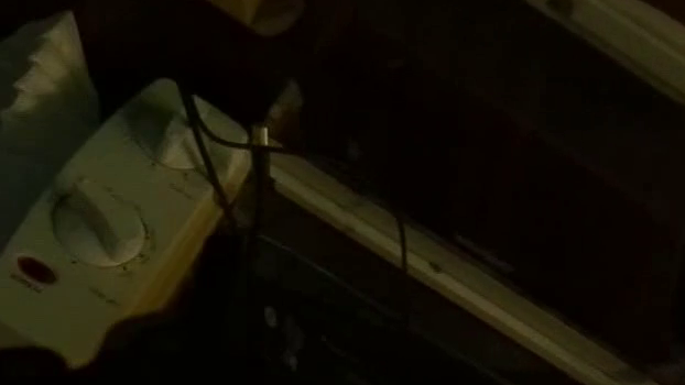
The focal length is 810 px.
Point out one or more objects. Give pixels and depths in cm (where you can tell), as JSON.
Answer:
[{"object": "pale handle bar", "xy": [678, 68], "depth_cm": 34.6}, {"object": "thin dark cable", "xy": [200, 145]}, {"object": "white toaster oven", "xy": [86, 251], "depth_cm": 33.7}]

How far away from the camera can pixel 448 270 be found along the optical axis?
451 mm

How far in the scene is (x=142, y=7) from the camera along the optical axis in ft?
1.454

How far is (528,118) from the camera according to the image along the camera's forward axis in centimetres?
42.3

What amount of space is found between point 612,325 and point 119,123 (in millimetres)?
308

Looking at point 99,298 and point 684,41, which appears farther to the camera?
point 684,41

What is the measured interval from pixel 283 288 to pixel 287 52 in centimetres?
13.4

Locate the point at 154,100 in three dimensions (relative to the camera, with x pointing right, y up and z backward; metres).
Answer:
(-0.099, 0.049, -0.422)

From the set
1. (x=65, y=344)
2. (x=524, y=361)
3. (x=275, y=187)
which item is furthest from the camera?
(x=524, y=361)

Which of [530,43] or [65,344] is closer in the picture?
[65,344]

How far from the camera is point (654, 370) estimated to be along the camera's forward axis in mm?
498

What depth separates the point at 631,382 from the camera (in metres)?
0.465

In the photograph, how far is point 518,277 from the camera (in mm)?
487

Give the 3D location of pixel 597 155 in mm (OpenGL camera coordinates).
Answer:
(132, 19, -425)

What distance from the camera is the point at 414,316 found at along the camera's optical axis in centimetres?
46.3

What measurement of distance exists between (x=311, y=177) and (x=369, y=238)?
46 mm

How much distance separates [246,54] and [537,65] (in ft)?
0.512

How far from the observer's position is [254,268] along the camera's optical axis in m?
0.452
